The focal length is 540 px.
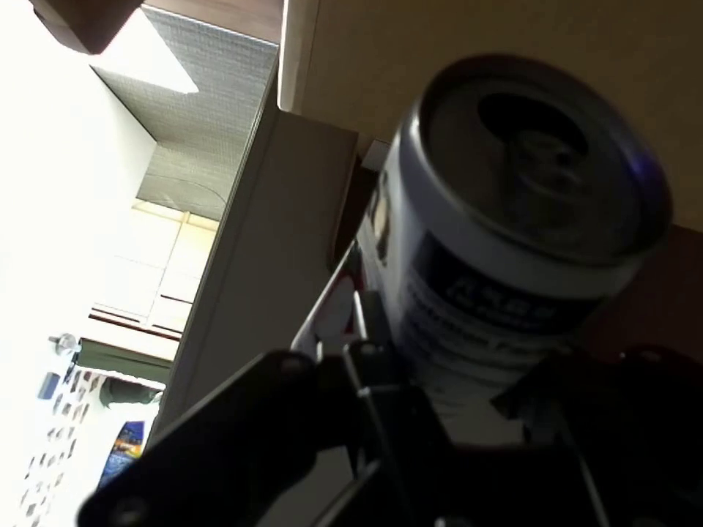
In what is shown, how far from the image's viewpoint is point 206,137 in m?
2.507

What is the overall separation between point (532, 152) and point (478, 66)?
0.023 meters

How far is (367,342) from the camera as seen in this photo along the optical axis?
0.427 feet

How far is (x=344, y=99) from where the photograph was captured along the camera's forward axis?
0.461 m

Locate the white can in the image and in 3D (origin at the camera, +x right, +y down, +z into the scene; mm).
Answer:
(506,279), at (27, 3, 97)

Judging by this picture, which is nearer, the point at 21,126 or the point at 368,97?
the point at 368,97

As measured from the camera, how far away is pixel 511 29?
13.87 inches

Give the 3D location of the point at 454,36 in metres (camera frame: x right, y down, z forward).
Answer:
(0.069, -0.153, 0.367)

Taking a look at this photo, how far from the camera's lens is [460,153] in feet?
0.331

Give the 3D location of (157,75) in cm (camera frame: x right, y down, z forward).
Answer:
(-77.3, -74.6, 209.5)

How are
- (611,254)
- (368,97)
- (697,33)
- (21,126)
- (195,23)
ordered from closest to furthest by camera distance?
(611,254) → (697,33) → (368,97) → (195,23) → (21,126)

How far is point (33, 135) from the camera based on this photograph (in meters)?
2.085

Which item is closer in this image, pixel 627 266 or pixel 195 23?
pixel 627 266

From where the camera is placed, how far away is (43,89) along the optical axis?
6.801 feet

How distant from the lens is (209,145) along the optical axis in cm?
258.5

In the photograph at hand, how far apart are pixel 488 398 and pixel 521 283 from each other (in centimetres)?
4.4

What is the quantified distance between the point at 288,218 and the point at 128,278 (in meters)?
2.628

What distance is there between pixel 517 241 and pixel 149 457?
7.3 centimetres
